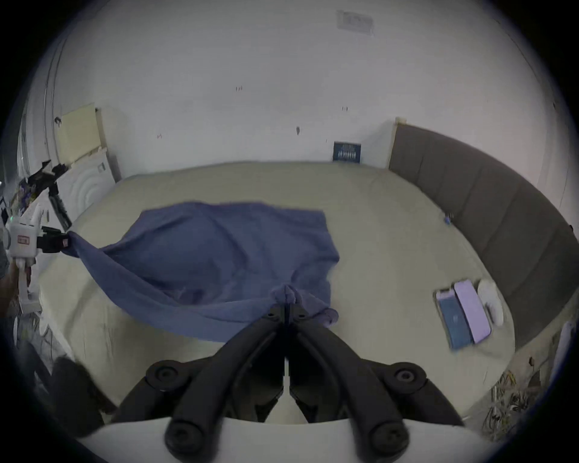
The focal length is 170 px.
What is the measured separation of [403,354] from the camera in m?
0.191

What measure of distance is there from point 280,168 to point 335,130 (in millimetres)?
424

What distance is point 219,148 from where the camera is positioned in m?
0.953

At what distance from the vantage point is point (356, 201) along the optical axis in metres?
0.544

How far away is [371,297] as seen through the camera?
0.920 feet

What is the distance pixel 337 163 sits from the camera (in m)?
0.935

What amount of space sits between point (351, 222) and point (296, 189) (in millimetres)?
260

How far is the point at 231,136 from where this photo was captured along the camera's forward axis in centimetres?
91.2

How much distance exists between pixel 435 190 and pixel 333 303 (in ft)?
2.033

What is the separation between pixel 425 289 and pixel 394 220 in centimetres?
24.0

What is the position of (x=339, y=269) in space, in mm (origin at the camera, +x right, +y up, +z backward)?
(100, -77, -333)

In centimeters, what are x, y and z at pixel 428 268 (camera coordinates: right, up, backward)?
(32.9, -8.7, -31.1)

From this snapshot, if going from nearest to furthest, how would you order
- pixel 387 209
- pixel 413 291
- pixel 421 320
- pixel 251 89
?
pixel 421 320, pixel 413 291, pixel 387 209, pixel 251 89

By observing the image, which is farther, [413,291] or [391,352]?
[413,291]

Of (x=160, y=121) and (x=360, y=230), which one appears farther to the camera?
(x=160, y=121)

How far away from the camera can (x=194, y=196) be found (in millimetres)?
606

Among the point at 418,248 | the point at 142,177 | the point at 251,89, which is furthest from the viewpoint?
the point at 142,177

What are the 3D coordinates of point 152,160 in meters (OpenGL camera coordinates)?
(-1.056, 0.551, -0.970)

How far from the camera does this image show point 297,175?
2.473 feet

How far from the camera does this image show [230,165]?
0.932 meters

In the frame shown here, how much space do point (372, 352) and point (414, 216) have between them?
0.444 m

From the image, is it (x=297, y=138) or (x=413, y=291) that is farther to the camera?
(x=297, y=138)

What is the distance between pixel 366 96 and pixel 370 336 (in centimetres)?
112.8
